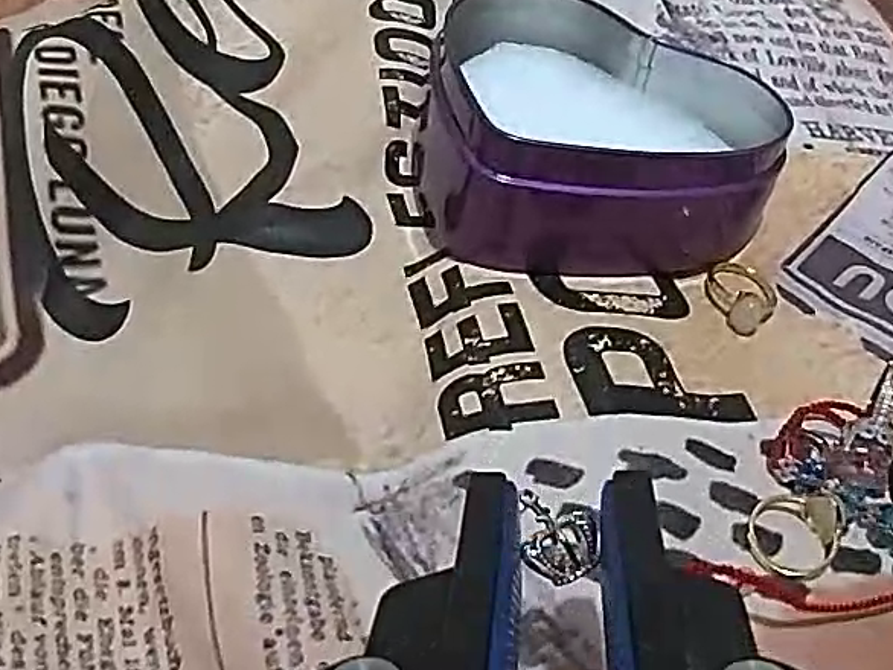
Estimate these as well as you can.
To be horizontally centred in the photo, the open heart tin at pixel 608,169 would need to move left.
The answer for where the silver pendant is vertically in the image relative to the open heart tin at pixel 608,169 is down.
